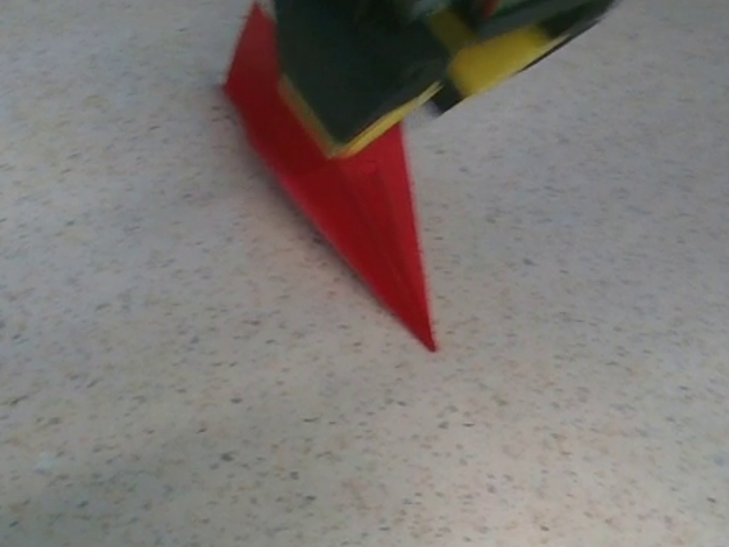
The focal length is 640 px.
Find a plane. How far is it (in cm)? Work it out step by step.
Position in the image: (357, 193)
Endpoints: (303, 212), (402, 127)
Size in the image = √((402 - 303)² + (212 - 127)²) = 130 px
Physical size ≈ 6.7 cm
Distance from the camera = focal length × physical size / size in the image = 640 × 6.7 / 130 = 33.0 cm
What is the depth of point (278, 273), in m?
0.315
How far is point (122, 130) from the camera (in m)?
0.344
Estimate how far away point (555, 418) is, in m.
0.298
